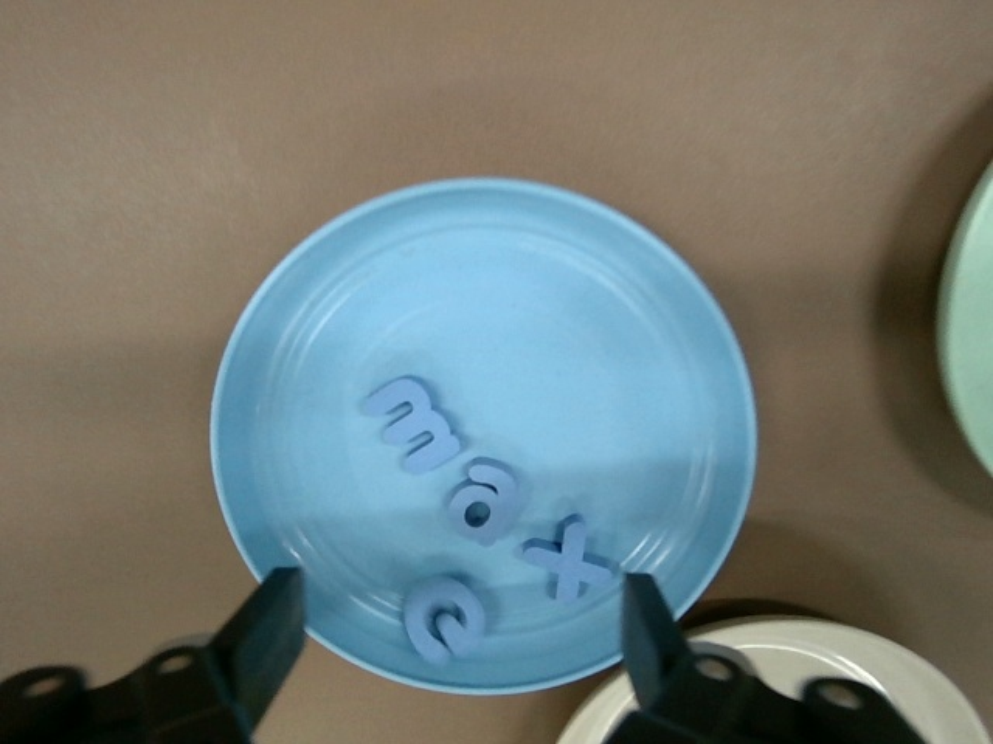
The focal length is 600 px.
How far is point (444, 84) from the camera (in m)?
0.212
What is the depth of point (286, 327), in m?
0.216
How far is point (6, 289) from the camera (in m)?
0.229
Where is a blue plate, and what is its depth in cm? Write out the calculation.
Location: (311, 310)
Edges: (210, 437), (756, 437)
Size in pixels = 756 - 210 = 546 px
True size ~ 19.4 cm
Depth = focal length * true size / size in pixels = 600 * 19.4 / 546 = 21.3 cm
